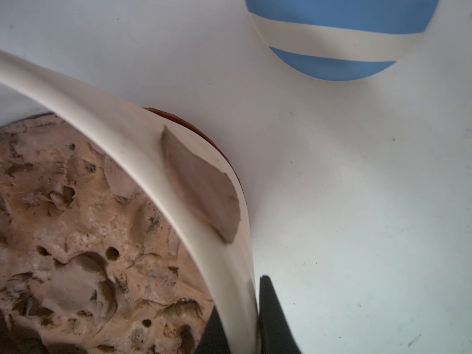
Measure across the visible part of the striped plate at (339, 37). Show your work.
Physical span ≈ 16.3 cm
Edges: (262, 37), (419, 37)
Span in pixels = 419 − 262 = 157 px
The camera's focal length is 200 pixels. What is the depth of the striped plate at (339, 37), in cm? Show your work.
Distance from the camera = focal length × physical span ÷ span in pixels = 200 × 16.3 ÷ 157 = 20.8 cm
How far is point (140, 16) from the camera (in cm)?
21.2
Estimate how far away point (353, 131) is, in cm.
22.6
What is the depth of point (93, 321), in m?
0.118
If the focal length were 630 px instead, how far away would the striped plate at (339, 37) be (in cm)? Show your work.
Distance from the camera = focal length × physical span ÷ span in pixels = 630 × 16.3 ÷ 157 = 65.4 cm
